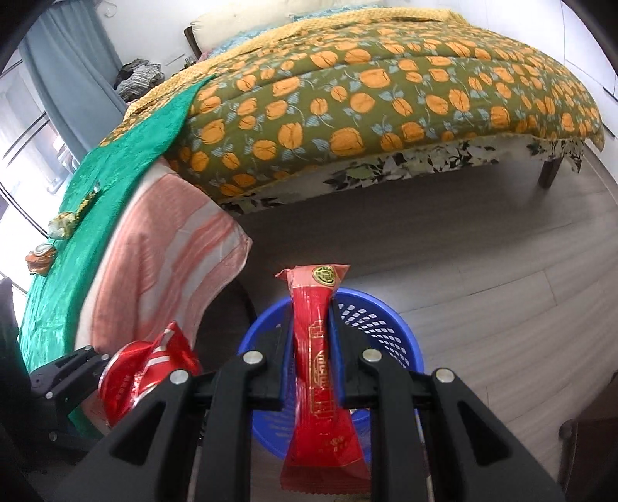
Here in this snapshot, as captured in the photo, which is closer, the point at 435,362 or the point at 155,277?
the point at 155,277

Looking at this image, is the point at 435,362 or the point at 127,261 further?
the point at 435,362

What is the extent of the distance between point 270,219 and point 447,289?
0.59m

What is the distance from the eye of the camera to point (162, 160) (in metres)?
0.31

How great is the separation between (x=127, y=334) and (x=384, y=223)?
25.89 inches

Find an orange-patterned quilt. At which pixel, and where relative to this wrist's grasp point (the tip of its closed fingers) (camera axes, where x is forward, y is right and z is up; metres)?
(367, 97), offset (0.182, 0.094, 0.291)

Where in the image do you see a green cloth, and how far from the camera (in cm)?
(116, 182), 29.2 cm

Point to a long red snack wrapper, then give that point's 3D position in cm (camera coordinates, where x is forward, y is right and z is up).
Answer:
(317, 348), at (9.8, 0.4, -4.0)

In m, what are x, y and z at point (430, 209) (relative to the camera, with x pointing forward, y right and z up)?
(0.644, 0.371, 0.141)

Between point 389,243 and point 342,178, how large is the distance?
0.755 feet

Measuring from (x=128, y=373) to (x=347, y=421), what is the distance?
153 millimetres

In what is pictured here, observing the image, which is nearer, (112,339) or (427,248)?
(112,339)

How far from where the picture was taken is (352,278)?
61.1 centimetres

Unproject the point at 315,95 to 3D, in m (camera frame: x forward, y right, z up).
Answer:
(0.328, 0.011, 0.263)

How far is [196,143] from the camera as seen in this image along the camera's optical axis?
1.237 ft

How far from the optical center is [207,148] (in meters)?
0.38

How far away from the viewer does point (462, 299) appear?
49.4cm

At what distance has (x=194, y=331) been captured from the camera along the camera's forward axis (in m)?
0.35

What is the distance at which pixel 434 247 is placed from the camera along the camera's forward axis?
584 mm

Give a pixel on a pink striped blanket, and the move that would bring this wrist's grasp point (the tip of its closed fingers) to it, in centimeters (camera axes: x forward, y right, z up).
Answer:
(162, 270), offset (12.7, -18.3, 1.7)

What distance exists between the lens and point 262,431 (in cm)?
25.6
